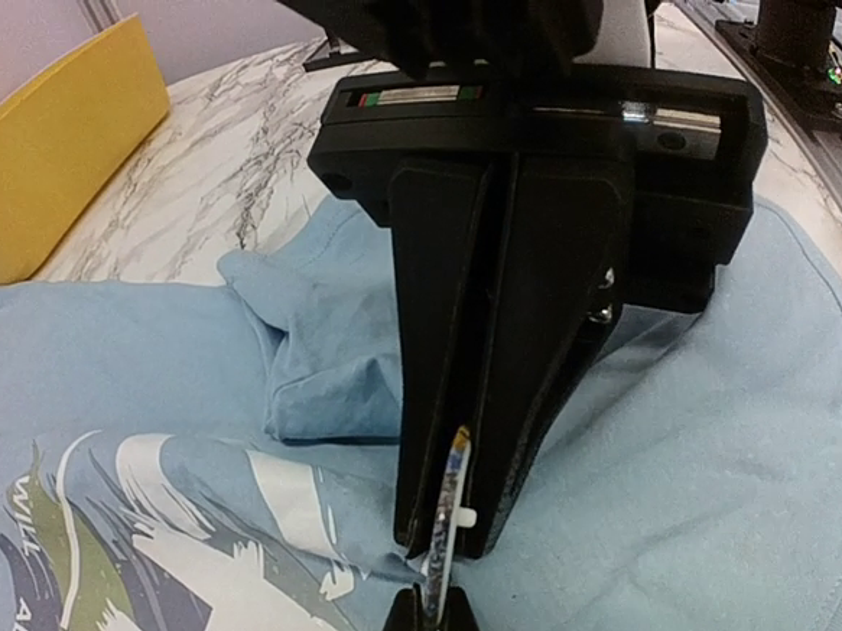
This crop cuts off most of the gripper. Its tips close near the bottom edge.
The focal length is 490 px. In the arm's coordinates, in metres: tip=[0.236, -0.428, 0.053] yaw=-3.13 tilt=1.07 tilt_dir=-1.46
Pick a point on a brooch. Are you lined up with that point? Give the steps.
Brooch: at (452, 494)
Spot straight below the gripper: (457, 623)
Error right in the picture ~ 0.008 m
Error up in the picture ~ 0.019 m
Picture right, in the arm's axes = (cos(yaw), sin(yaw)) = (cos(-3.13), sin(-3.13)) = (-1.000, -0.012)
Picture up, in the arm's axes = (-sin(yaw), cos(yaw)) = (0.012, -1.000)
Move = error right * picture right + error up * picture up = 0.008 * (-1.000, -0.012) + 0.019 * (0.012, -1.000) = (-0.008, -0.019) m
Target = tip + move = (0.236, -0.428) + (-0.008, -0.019) = (0.228, -0.447) m
Distance to move = sqrt((-0.008)**2 + (-0.019)**2) = 0.021 m
Lined up (within 0.02 m)? 0.021 >= 0.02, so no
